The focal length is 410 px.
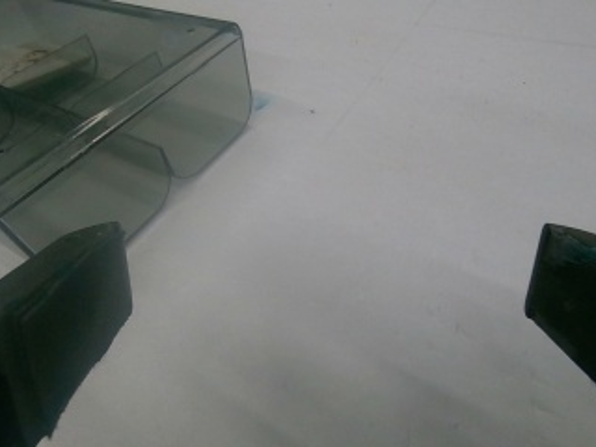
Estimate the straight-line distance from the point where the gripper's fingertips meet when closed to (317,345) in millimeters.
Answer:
37

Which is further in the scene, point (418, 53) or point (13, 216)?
point (418, 53)

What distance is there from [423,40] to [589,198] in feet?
0.47

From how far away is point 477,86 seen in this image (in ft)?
0.71

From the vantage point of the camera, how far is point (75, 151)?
130 mm

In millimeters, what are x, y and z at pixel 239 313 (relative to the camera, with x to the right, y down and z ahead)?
(-20, 31, 138)

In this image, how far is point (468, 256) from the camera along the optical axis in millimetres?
147

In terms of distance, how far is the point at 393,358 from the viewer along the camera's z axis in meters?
0.12

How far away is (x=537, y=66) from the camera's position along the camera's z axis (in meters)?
0.22

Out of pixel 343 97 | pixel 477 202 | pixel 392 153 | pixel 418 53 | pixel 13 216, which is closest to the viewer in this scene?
pixel 13 216

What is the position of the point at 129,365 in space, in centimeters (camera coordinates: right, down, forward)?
(-5.4, 4.6, 12.9)

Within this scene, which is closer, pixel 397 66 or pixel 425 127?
pixel 425 127

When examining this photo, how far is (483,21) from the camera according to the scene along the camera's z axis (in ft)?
0.86

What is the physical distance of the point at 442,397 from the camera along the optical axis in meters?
0.12

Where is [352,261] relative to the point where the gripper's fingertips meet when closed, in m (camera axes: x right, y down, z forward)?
(0.013, 0.008, 0.036)

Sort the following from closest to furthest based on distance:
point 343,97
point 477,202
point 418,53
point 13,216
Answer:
point 13,216 < point 477,202 < point 343,97 < point 418,53

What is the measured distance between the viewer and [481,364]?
122 millimetres

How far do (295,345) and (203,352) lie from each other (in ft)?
0.10

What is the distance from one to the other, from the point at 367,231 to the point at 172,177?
0.305 ft

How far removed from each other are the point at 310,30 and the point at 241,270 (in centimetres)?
19.5

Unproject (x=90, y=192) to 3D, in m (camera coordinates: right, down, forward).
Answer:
(-0.074, -0.011, 0.143)

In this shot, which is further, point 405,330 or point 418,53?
point 418,53

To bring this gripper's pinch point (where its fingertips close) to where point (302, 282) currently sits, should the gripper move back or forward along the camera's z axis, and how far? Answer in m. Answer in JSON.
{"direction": "forward", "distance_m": 0.032}

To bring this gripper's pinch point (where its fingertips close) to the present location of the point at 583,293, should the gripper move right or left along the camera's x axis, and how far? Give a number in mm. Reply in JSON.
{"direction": "right", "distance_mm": 44}

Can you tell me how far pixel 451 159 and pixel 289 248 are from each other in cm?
8.5

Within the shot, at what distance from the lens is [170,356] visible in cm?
13.0

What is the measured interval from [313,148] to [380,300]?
85mm
